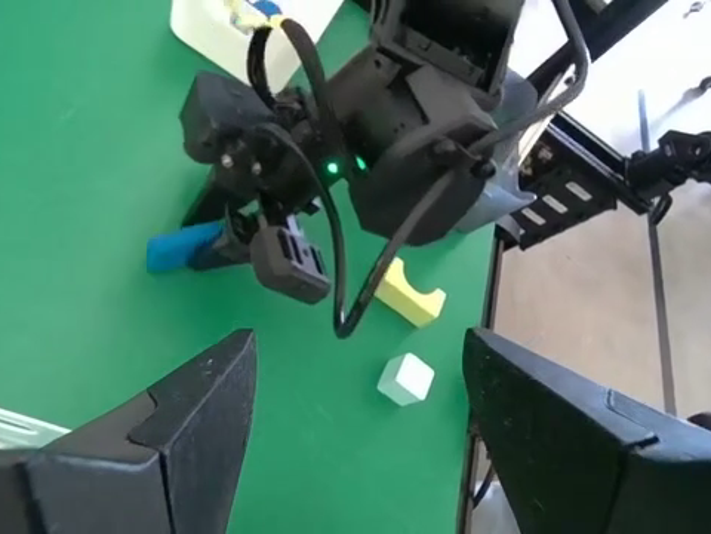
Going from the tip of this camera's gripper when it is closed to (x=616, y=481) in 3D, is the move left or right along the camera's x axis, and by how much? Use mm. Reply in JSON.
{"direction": "right", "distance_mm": 32}

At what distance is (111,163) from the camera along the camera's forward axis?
0.364 m

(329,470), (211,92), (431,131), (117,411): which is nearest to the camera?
(117,411)

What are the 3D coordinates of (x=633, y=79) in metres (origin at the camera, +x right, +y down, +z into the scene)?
(1.886, -1.279, 3.430)

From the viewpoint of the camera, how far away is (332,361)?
39.8 cm

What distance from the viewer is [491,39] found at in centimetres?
26.0

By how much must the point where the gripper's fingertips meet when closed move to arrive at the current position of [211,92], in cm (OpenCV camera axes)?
(-8.5, -12.1, 16.1)

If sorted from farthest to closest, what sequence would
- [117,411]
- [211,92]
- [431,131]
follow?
[211,92]
[431,131]
[117,411]

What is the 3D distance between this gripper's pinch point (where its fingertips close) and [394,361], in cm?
31.0

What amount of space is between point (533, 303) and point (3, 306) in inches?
73.15

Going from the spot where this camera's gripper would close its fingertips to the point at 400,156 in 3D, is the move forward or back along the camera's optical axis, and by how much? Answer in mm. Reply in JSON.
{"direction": "forward", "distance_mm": 112}

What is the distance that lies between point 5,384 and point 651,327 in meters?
2.523

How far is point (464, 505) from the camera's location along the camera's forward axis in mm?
409

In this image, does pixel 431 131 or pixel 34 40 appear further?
pixel 34 40

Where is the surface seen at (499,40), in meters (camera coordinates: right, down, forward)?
(0.075, -0.119, 0.259)

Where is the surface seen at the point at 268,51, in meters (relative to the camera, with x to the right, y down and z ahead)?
(-0.079, -0.193, 0.427)

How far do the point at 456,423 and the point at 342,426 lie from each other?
4.65 inches

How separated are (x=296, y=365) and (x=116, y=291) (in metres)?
0.147

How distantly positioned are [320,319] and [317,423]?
0.280ft

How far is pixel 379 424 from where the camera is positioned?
1.303ft

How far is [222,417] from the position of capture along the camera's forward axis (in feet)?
0.257

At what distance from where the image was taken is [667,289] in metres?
2.461

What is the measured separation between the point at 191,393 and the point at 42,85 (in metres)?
0.398

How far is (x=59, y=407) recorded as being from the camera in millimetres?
283

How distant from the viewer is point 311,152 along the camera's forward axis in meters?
0.290

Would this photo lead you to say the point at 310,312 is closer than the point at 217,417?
No

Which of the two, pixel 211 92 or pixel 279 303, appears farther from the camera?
pixel 279 303
